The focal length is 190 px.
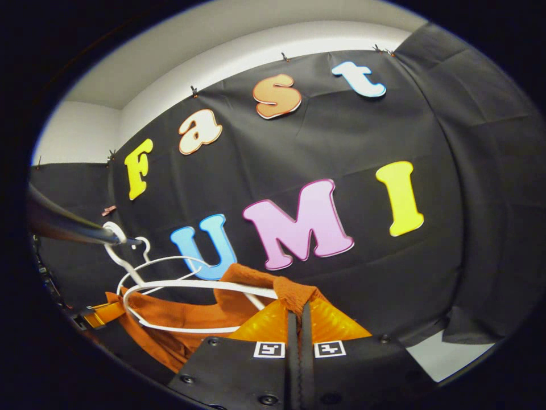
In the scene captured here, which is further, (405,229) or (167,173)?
(167,173)

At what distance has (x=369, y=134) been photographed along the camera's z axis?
1.952ft

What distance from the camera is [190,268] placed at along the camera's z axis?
754mm

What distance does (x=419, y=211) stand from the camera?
0.545 meters

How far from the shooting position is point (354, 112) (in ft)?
1.999

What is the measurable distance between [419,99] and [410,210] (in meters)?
0.656

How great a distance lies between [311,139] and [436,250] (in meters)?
0.763

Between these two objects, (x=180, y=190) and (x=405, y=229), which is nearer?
(x=405, y=229)

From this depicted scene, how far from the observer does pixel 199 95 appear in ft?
2.474

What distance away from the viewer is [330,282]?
0.617m

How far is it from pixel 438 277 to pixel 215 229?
1047 millimetres

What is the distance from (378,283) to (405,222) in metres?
0.299

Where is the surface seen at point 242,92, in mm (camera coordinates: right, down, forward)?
(-168, -602, 704)

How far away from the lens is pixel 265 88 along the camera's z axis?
68.8 centimetres

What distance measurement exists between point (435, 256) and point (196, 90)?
1531mm

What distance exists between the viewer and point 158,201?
0.771 metres

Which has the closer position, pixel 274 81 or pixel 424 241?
pixel 424 241

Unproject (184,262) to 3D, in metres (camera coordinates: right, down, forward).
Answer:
(-0.432, 0.301, 0.760)

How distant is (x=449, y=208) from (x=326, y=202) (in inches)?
22.82

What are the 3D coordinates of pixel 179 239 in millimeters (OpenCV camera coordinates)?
(-440, 175, 755)

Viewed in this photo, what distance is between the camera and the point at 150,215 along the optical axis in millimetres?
799
